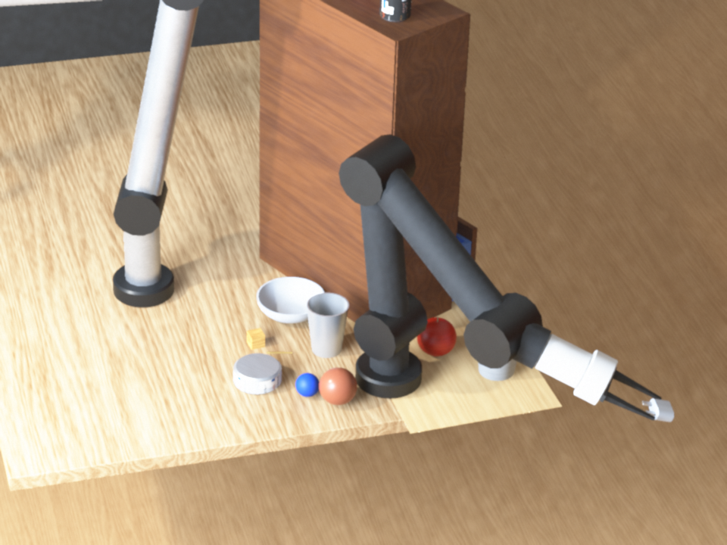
Between the can at (257, 373) and the bowl at (287, 298), the distance is 0.28 meters.
The ball at (338, 386) lies at roughly 3.78 meters from the camera.
The depth of pixel (609, 333) is 5.27 meters.
